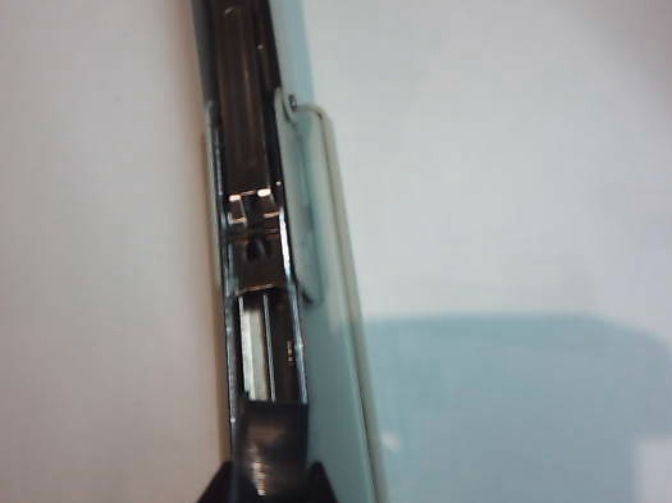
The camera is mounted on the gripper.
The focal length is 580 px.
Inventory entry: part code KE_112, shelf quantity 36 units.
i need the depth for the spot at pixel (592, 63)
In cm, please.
Roughly 16.4 cm.
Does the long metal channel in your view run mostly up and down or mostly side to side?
It runs mostly up and down the view.
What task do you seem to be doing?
Handling or inspecting a stapler
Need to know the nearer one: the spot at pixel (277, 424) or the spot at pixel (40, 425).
The spot at pixel (277, 424).
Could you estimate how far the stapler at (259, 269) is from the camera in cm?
Roughly 12.8 cm.
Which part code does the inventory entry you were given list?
The inventory entry lists part code KE_112.
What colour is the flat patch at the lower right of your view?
Pale blue-green
